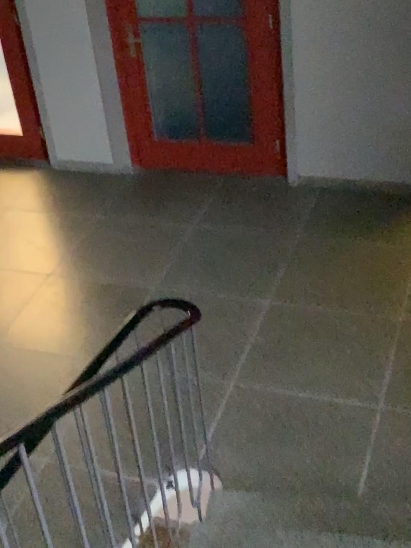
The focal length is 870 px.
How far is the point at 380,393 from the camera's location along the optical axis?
4.19 metres

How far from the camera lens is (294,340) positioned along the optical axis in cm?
458

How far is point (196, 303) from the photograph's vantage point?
16.0 feet

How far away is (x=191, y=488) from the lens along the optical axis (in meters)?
3.00

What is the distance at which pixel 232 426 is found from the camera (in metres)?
4.08

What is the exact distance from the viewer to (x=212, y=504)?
11.3ft

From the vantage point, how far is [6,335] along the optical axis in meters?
4.83
